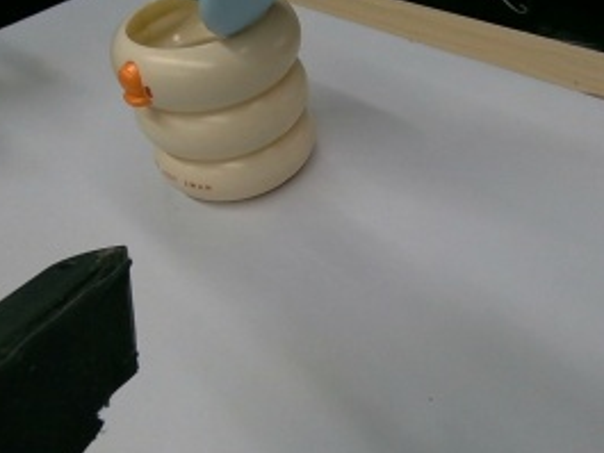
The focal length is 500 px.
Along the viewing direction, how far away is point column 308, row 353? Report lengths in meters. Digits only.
0.231
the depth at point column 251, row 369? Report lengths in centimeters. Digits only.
23.0
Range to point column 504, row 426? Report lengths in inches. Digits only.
7.7
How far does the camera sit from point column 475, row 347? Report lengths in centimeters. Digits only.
22.0
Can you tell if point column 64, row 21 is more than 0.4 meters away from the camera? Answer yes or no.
yes
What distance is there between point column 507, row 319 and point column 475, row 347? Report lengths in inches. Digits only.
0.9
